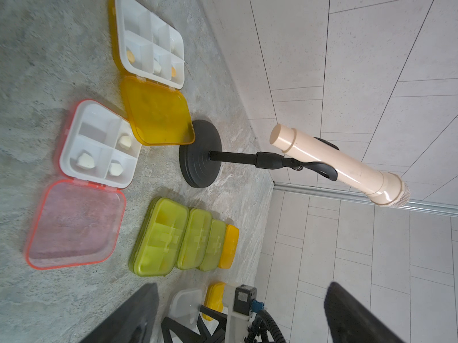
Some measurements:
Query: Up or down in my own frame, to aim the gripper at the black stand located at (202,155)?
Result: Down
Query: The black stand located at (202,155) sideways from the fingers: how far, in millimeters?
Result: Left 65 mm
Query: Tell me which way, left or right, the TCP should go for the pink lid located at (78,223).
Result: Left
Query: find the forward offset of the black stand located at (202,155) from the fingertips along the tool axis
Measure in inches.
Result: 9.5 in
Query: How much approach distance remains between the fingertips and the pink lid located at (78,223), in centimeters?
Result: 8.1 cm
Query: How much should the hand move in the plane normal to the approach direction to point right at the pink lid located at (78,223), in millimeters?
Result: Left 153 mm, down 27 mm
